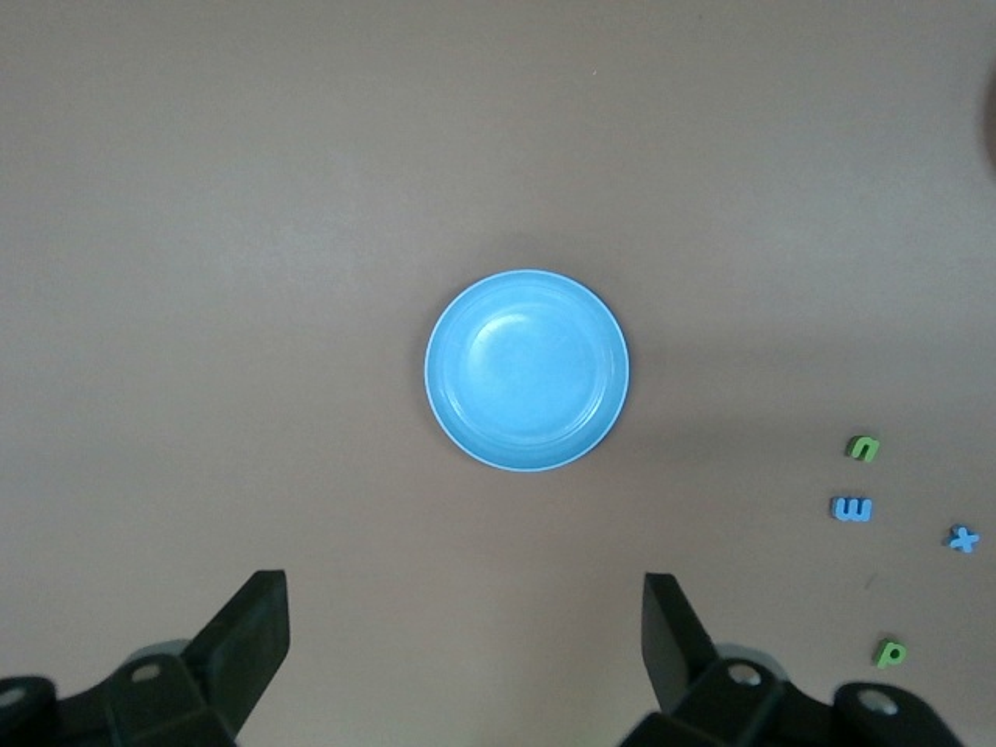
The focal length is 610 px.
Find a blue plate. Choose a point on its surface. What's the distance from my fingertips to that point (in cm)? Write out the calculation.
Where the fingertips would meet: at (465, 608), depth: about 16.4 cm
Blue plate: at (526, 358), depth: about 61.0 cm
Ahead = object depth - fingertip depth = 61.0 - 16.4 = 44.6 cm
Right of the fingertips: about 3.4 cm
Down from the fingertips: about -8.4 cm
Distance = sqrt(ahead^2 + right^2 + down^2) = sqrt(44.6^2 + 3.4^2 + (-8.4)^2) = 45.5 cm
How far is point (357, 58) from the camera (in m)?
0.57
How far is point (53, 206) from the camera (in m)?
0.60
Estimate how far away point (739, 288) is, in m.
0.60
